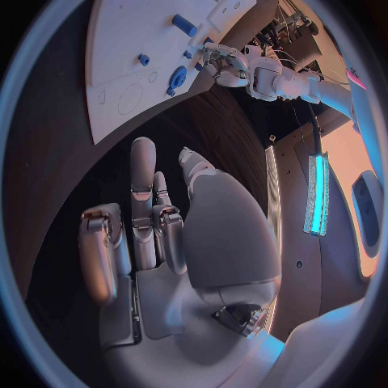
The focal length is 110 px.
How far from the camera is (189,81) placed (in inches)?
13.12

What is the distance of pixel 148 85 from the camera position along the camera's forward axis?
18.8 centimetres

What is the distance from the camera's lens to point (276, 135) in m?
2.37

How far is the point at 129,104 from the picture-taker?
18.4 centimetres

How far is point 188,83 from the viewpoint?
34.6 centimetres

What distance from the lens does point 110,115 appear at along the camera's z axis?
157mm

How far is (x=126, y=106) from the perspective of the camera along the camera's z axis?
18.1cm

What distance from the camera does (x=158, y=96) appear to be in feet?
0.84

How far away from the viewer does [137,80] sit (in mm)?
153
